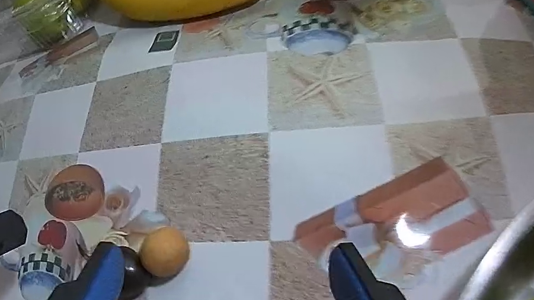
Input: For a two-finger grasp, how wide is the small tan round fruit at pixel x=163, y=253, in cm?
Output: The span of the small tan round fruit at pixel x=163, y=253 from edge to edge is 2.6 centimetres.
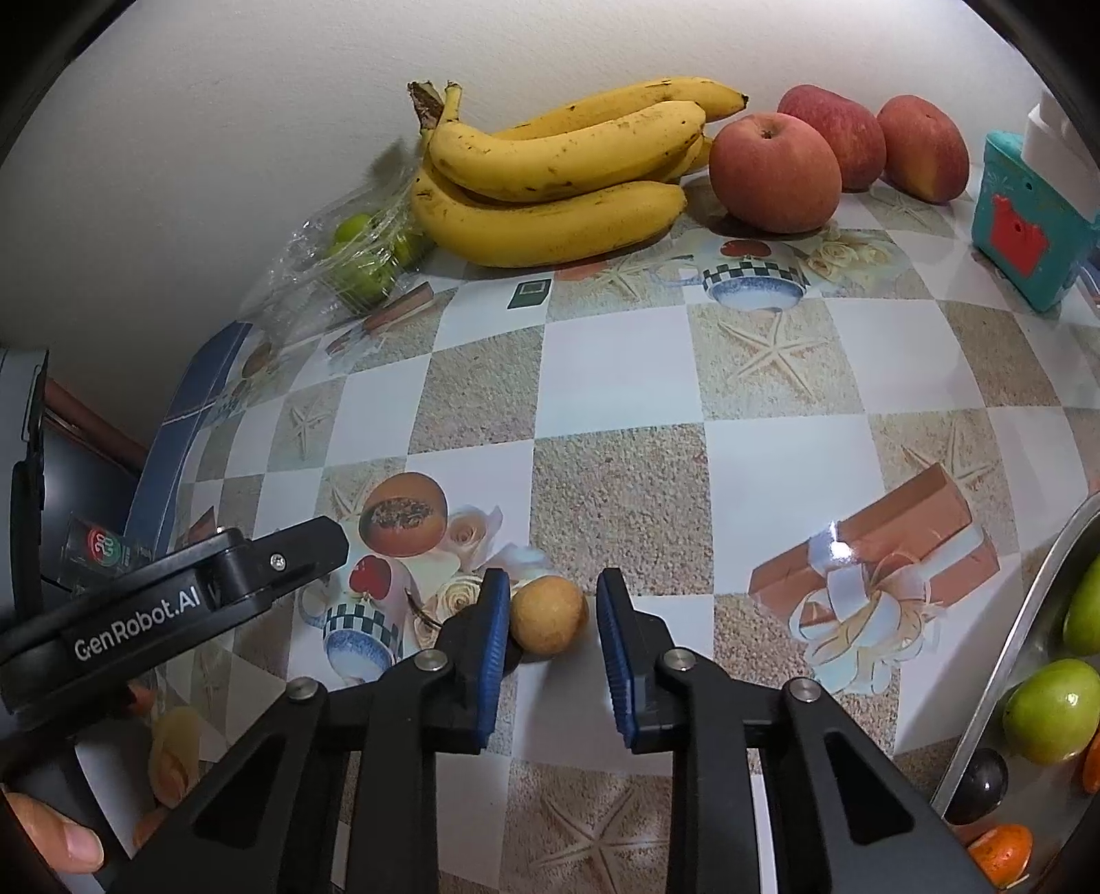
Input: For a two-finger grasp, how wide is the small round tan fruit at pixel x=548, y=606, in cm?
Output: The span of the small round tan fruit at pixel x=548, y=606 from edge to edge is 2.6 centimetres.
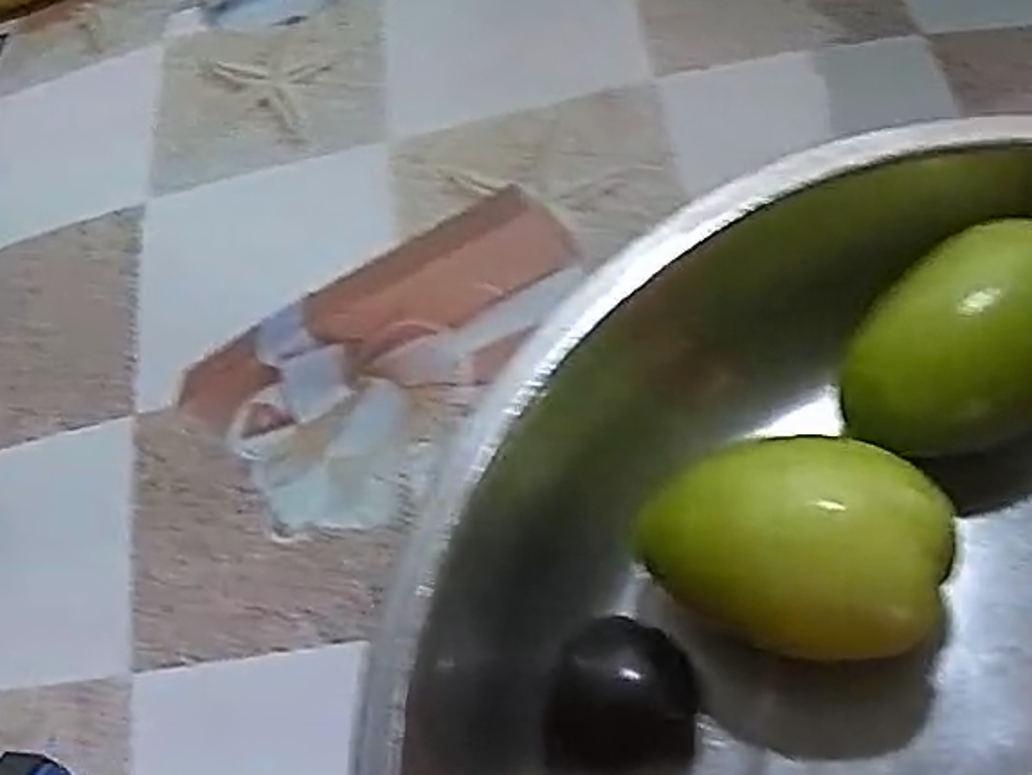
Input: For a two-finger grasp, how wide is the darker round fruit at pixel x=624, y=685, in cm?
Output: The span of the darker round fruit at pixel x=624, y=685 from edge to edge is 2.6 centimetres.
